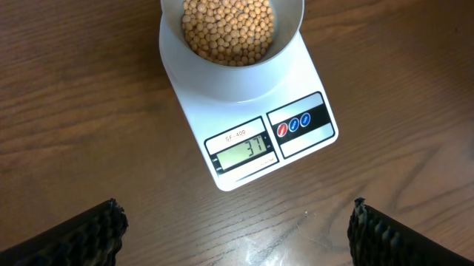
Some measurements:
Looking through the camera, the display is about 259 mm away.
In the gripper's forward direction, the gap from the tips to the scale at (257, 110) measures 172 mm.
With the gripper as reference, the scale sits to the right.
Taken left-right from the claw, the display is located 13 mm to the right.
